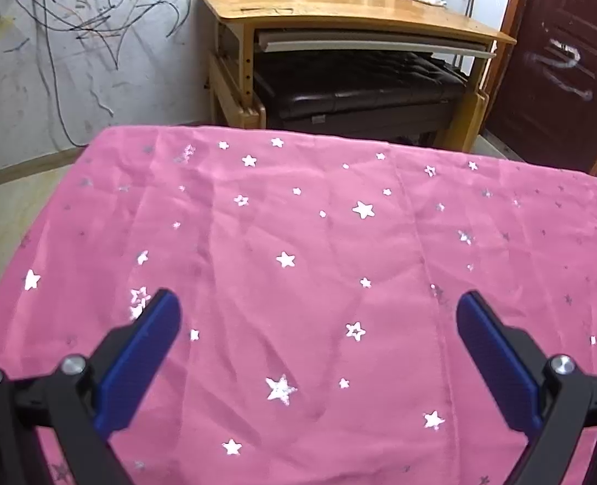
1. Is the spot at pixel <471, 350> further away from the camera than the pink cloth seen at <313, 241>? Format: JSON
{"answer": false}
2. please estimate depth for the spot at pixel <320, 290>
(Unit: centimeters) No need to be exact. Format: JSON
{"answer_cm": 19}
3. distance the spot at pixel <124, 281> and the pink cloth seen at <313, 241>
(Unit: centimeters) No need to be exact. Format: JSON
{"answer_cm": 12}
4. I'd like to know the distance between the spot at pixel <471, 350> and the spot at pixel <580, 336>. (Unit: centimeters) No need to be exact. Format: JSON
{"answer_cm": 16}
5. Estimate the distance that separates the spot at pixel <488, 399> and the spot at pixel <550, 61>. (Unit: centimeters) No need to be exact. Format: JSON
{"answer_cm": 190}
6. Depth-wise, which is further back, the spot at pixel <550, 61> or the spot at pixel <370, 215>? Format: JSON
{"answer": "spot at pixel <550, 61>"}
